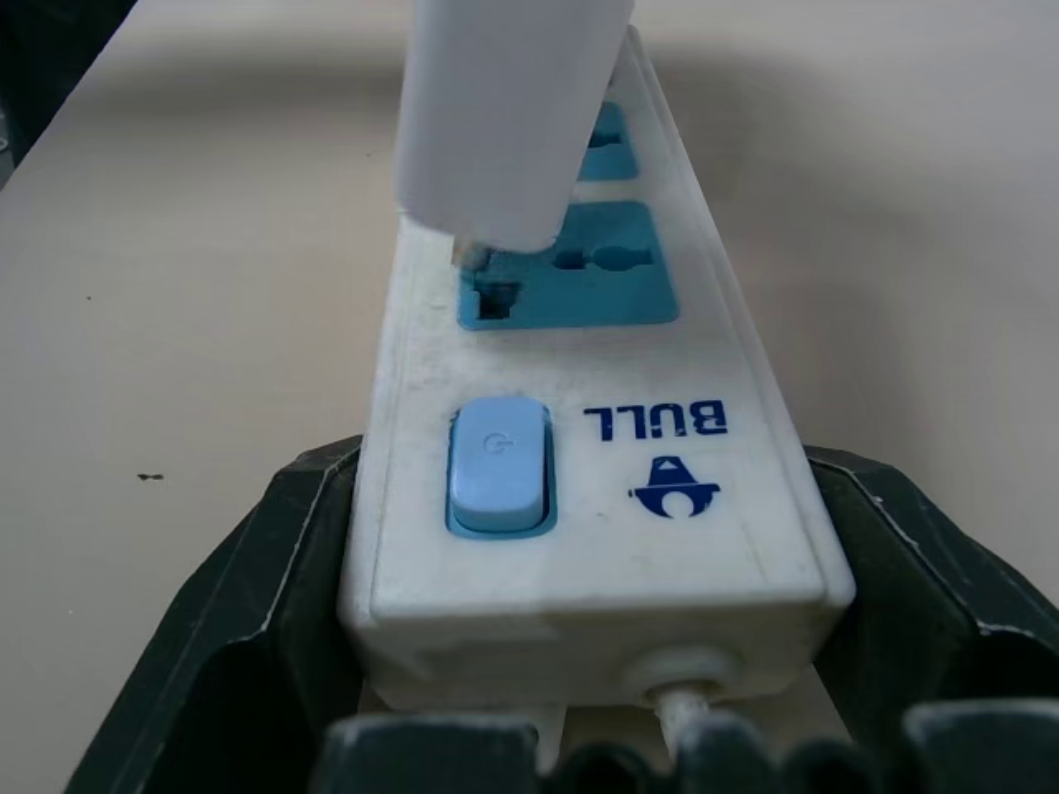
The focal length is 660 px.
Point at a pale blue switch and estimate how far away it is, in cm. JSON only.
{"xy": [497, 463], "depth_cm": 7.3}
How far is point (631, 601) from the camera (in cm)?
6.5
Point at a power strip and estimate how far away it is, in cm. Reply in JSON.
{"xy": [581, 497], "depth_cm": 7.2}
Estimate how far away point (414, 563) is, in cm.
6.7
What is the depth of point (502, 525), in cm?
7.0
